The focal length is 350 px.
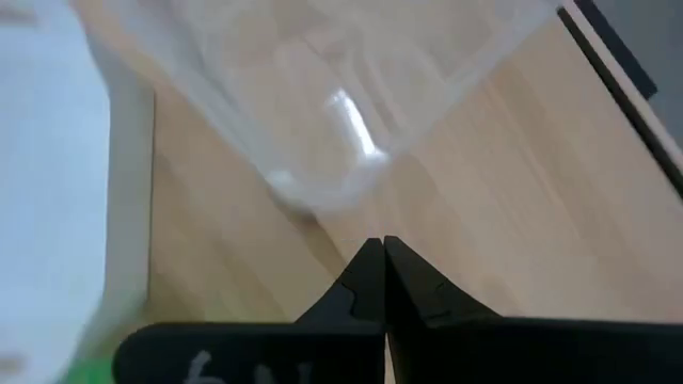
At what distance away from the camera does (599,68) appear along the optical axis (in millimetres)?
234

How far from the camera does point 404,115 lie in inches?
9.03

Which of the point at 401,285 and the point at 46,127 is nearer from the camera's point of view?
the point at 401,285

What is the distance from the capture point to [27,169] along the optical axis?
0.209m

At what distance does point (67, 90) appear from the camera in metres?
0.205

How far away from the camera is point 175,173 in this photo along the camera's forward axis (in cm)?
25.6

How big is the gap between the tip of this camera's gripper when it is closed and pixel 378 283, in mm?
34

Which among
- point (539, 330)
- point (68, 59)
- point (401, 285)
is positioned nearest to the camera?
point (539, 330)

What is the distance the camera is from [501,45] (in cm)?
23.2

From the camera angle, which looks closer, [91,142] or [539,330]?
[539,330]

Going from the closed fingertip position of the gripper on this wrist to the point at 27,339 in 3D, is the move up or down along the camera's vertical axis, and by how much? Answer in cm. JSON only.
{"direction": "down", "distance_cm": 6.1}

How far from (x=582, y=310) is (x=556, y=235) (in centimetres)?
5.3

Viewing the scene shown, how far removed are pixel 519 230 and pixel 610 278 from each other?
0.071 meters

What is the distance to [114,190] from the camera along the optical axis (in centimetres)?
21.3

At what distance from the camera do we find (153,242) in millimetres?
254

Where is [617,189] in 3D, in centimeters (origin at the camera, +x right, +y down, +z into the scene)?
(18.6, -0.3, 23.1)

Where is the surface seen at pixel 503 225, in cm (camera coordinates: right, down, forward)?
(10.6, 2.1, 22.6)

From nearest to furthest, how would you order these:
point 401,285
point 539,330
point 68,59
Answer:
point 539,330 < point 401,285 < point 68,59

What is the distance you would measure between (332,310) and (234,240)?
211 millimetres

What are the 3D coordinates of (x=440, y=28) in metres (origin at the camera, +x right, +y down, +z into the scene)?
(0.066, -0.111, 0.230)

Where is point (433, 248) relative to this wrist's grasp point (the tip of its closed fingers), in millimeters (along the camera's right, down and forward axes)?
(49, 17, 116)

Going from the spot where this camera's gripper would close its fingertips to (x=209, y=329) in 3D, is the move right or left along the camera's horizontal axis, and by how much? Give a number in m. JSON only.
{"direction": "left", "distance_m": 0.024}

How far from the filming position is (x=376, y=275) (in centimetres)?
7.8

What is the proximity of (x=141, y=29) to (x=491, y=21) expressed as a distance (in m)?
0.255

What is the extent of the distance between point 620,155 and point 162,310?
1.117 ft
